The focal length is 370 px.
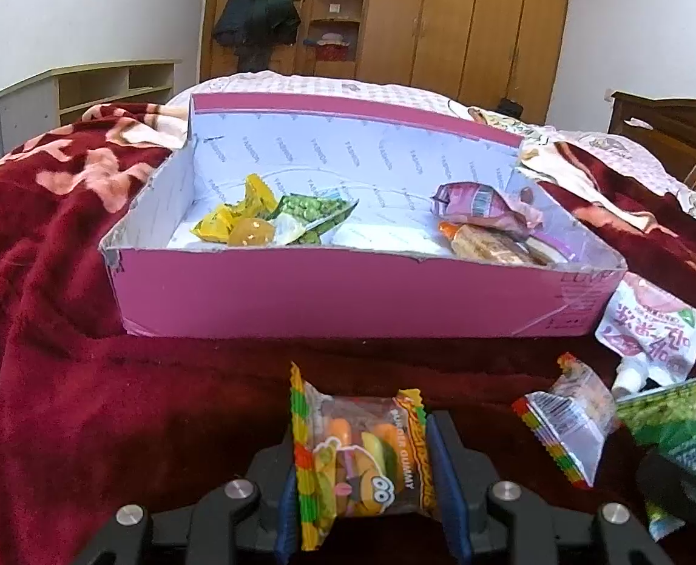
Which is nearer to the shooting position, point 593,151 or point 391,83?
point 593,151

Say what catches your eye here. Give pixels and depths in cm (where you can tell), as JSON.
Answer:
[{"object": "green pea packet", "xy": [310, 216], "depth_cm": 20.1}, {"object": "pink box", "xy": [358, 294], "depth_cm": 15.5}, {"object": "purple packet", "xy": [475, 200], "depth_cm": 23.7}, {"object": "low shelf", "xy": [79, 91]}, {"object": "burger gummy packet", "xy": [361, 465], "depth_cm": 9.7}, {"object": "red blanket", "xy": [20, 334]}]

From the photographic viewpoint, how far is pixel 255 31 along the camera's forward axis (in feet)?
8.388

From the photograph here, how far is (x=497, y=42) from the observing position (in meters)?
2.334

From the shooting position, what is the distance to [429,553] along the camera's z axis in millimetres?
93

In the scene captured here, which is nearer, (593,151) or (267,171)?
(267,171)

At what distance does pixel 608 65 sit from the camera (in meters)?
1.769

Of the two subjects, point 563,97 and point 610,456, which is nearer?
point 610,456

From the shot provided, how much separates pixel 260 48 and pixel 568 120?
8.553 ft

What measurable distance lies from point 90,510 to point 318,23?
11.367 feet

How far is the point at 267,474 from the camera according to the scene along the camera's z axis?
3.21 inches

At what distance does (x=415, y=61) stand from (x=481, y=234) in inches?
110.87

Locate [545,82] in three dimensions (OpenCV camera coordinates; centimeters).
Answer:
(159.9, -174.0, 247.5)

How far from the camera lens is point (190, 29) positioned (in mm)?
2457

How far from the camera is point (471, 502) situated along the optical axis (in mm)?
69

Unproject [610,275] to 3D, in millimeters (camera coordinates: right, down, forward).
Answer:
(151, -8, 177)

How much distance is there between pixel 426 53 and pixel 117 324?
2.967 meters

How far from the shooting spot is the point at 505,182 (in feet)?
1.013
